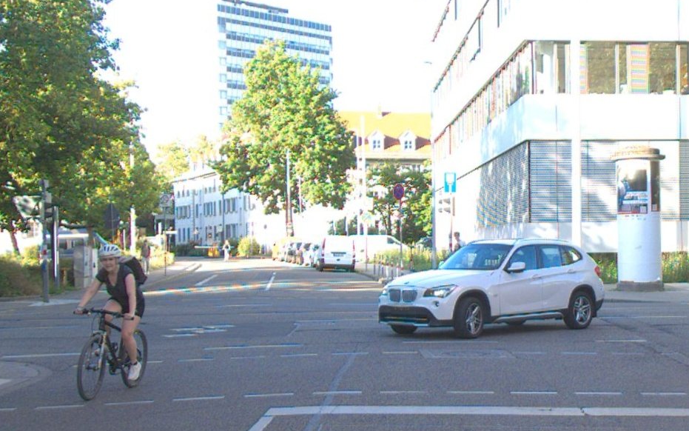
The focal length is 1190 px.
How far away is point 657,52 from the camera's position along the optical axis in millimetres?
52168

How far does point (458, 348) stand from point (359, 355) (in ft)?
5.65

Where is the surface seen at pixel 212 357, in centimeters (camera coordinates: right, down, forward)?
(-185, 190, 1716)

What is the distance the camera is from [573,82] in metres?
42.6

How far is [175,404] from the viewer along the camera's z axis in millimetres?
12317

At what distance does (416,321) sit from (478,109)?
150ft

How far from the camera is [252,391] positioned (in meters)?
13.0

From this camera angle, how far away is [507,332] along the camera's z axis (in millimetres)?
20165

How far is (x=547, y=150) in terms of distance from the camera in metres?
46.7

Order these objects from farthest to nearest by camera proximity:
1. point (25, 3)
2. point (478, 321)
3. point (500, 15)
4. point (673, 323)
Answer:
point (500, 15) → point (25, 3) → point (673, 323) → point (478, 321)

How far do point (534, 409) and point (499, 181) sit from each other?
4485 centimetres

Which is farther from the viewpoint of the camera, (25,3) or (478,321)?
(25,3)

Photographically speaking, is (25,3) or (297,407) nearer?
(297,407)

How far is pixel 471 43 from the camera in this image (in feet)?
218

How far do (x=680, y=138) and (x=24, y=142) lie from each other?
24.5 metres

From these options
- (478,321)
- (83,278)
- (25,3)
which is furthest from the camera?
(83,278)

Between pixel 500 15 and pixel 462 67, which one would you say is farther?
pixel 462 67

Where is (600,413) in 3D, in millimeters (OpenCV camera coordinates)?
(2383, 1763, 10936)

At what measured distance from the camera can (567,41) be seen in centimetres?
4665

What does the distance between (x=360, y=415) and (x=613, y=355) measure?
20.6 ft

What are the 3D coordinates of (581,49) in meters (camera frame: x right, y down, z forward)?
(9.40, -6.33, 46.98)

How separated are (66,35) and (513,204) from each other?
22022 millimetres

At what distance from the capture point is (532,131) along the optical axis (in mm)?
46507
